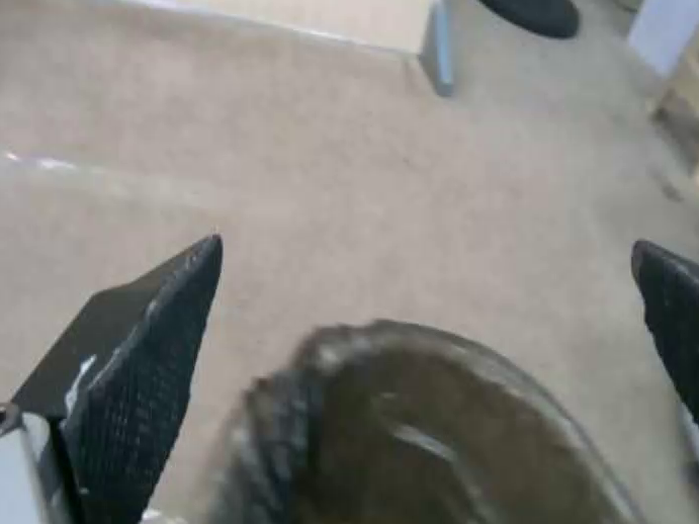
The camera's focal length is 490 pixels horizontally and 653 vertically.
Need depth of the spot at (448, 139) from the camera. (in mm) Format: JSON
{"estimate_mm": 964}
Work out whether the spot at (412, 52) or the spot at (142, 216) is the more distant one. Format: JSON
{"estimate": "spot at (412, 52)"}
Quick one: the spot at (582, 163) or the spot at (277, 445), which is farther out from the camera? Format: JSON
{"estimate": "spot at (582, 163)"}
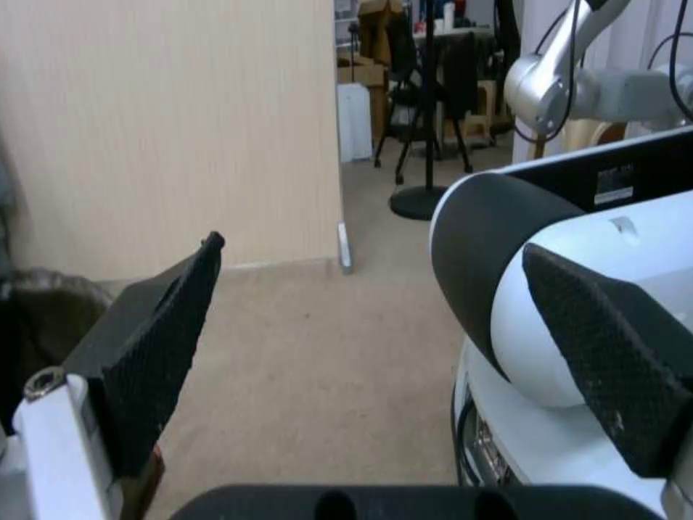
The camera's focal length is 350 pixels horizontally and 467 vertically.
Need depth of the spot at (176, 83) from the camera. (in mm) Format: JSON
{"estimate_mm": 1140}
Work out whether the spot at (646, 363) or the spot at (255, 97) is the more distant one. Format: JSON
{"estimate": "spot at (255, 97)"}
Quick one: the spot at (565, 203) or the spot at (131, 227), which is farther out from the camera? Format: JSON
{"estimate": "spot at (131, 227)"}
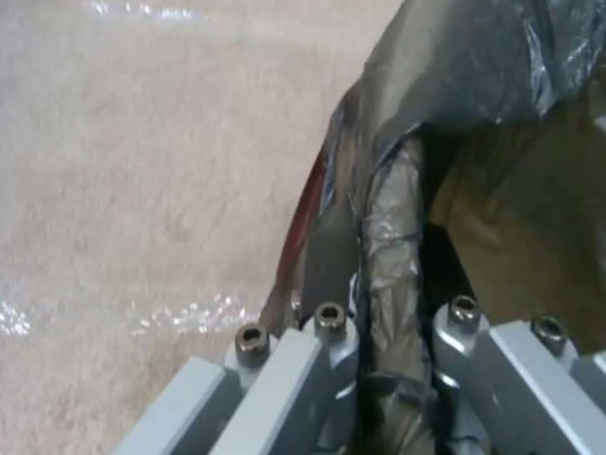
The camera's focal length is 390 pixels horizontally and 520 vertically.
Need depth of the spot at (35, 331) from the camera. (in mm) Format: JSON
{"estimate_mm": 389}
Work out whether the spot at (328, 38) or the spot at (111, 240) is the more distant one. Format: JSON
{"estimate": "spot at (328, 38)"}
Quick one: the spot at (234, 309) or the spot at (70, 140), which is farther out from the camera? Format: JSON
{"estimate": "spot at (70, 140)"}
